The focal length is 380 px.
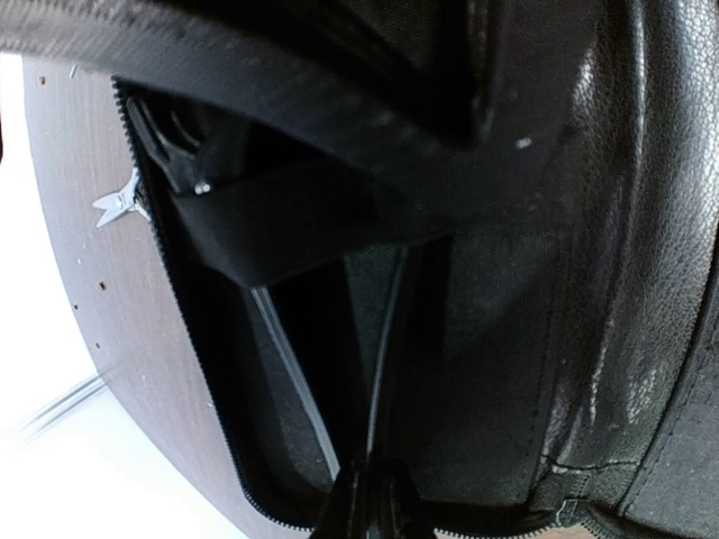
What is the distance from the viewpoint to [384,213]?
6.4cm

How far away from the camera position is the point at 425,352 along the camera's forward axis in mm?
92

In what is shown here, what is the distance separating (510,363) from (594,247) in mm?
34

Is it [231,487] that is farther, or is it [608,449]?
[231,487]

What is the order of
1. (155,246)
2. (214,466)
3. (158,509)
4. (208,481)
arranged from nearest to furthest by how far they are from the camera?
(155,246) < (214,466) < (208,481) < (158,509)

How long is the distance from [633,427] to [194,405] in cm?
28.1

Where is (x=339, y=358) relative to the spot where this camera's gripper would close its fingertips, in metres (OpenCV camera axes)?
(-0.009, -0.032, 0.009)

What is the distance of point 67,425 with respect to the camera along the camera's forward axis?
562 millimetres

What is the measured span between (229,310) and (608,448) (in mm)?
111

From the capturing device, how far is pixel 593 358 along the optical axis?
0.073 metres

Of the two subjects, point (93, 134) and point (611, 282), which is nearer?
point (611, 282)

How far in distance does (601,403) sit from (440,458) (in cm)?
5.1

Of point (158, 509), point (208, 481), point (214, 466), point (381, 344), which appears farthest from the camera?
point (158, 509)

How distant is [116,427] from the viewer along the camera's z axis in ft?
1.903

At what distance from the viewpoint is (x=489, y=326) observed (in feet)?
0.270

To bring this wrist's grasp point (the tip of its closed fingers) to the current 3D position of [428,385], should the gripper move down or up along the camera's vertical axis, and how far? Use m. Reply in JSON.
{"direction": "up", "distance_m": 0.025}

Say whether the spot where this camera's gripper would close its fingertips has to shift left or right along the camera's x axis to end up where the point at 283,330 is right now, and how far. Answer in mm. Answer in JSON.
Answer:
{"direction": "left", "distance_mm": 22}

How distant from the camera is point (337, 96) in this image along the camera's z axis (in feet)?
0.105

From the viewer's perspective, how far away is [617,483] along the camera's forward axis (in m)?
0.080

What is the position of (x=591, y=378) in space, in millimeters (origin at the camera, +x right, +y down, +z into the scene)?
(51, 23, 75)

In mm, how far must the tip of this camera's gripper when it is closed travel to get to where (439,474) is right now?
28

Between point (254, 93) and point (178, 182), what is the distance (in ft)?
0.125

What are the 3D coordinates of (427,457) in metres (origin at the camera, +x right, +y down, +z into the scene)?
(0.018, 0.054, 0.107)

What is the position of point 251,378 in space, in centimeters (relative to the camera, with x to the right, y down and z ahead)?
(-3.7, 3.1, 11.3)

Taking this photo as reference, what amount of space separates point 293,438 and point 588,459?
0.092 m

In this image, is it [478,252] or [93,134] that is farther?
[93,134]

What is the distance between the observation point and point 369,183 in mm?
61
